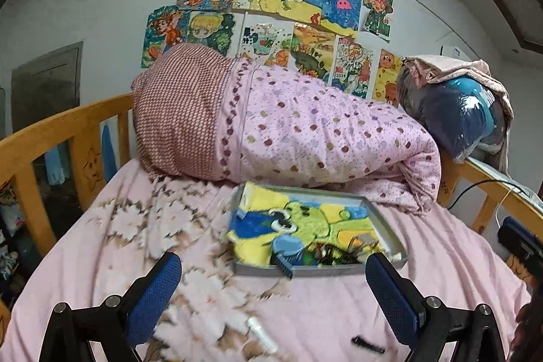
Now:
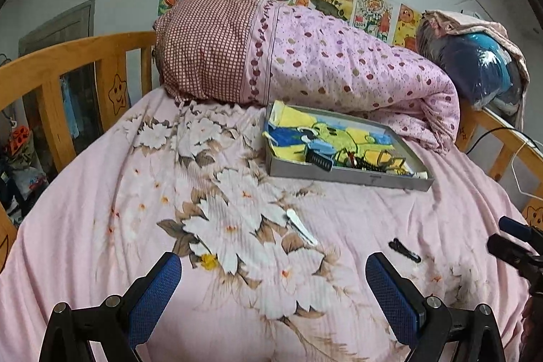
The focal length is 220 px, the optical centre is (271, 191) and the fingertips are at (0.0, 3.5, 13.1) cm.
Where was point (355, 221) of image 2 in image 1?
[317, 322]
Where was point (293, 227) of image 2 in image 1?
[253, 335]
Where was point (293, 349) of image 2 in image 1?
out of view
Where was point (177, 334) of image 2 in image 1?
out of view
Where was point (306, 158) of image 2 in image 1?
[270, 260]
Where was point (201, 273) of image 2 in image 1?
out of view
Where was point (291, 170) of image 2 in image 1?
[256, 272]
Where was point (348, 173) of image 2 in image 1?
[315, 271]
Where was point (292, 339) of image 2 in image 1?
out of view
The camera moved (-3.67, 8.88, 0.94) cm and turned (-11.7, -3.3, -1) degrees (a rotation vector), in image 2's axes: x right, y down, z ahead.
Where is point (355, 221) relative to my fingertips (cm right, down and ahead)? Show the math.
Match in image 1: (317, 322)
Lens distortion: too large to triangulate
Estimated depth ≈ 28.6 cm
Right of the camera ≈ 11.6 cm
Down from the camera ≈ 4.2 cm
Offset = (right, down, depth) - fingertips = (11.6, 4.2, 28.6) - (0.0, 3.5, 13.1) = (11.6, 0.7, 15.5) cm
Would the fingertips close on that exact spot? no
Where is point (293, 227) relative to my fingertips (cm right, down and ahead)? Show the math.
Match in image 1: (253, 335)
Lens distortion: too large to triangulate
Estimated depth ≈ 26.5 cm
Right of the camera = (x - centre x) · depth / focal length = (293 - 271) · 26.5 / 220 = 2.6 cm
Down from the camera = (y - centre y) · depth / focal length = (227 - 191) · 26.5 / 220 = 4.3 cm
Offset = (right, down, depth) - fingertips = (2.6, 4.3, 26.5) - (0.0, 3.5, 13.1) = (2.6, 0.8, 13.4) cm
Would the fingertips close on that exact spot? no
